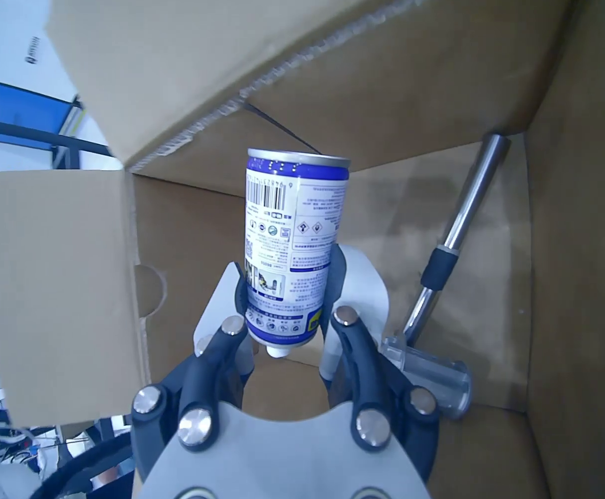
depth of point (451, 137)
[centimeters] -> 18.6 cm
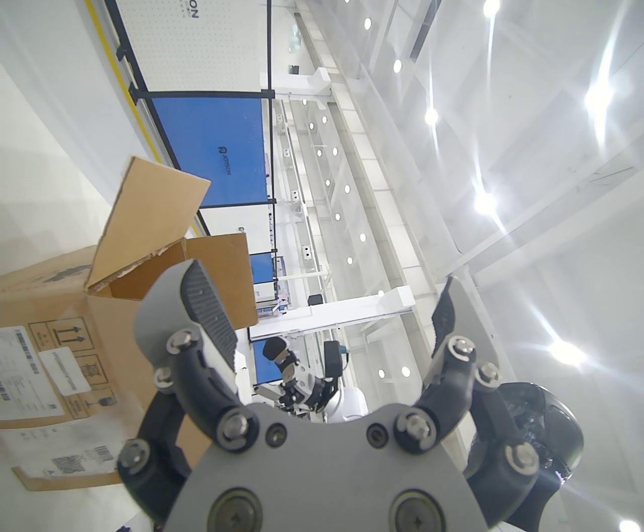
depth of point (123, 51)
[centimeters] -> 164.2 cm
